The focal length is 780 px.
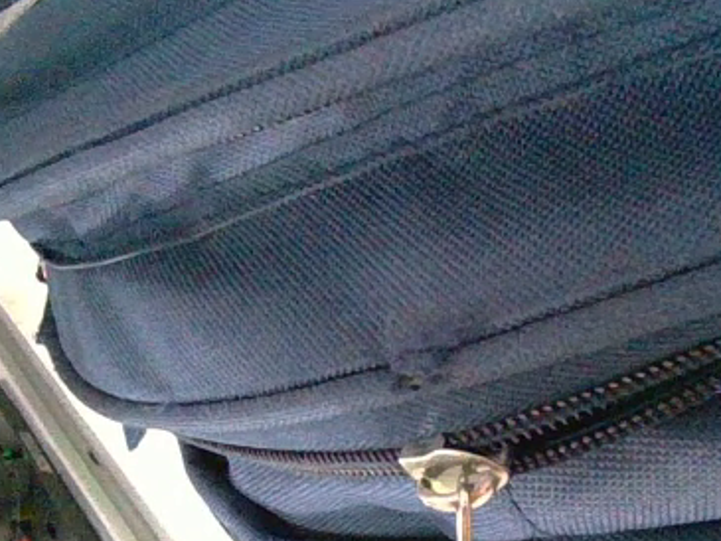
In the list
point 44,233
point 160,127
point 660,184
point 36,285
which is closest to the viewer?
point 660,184

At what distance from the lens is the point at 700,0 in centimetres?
8.3

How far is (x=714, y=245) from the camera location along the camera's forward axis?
0.283ft

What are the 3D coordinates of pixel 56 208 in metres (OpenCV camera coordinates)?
(-0.049, -0.010, 0.134)

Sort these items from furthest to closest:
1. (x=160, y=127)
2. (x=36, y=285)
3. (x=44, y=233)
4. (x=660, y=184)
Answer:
(x=36, y=285) > (x=44, y=233) > (x=160, y=127) > (x=660, y=184)

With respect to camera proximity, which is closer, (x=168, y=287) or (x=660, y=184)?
(x=660, y=184)

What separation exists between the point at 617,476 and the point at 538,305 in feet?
0.090

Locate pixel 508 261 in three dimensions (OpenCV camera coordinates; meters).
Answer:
(0.019, -0.001, 0.098)

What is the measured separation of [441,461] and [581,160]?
4.4 cm

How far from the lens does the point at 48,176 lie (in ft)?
0.415

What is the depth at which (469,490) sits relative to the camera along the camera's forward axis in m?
0.103

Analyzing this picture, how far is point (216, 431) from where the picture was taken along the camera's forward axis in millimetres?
132

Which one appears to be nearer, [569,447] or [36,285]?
[569,447]

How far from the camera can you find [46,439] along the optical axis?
45.5cm

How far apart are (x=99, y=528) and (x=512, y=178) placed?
362 millimetres

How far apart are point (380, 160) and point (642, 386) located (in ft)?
0.151

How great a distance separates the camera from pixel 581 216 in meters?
0.093

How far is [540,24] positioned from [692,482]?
62 mm

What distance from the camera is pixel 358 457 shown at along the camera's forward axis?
119mm

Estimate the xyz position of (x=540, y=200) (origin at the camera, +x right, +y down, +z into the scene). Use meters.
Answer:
(0.022, -0.009, 0.096)

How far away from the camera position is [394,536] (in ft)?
0.432

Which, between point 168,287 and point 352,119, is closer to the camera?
point 352,119

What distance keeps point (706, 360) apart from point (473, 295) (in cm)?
3.0
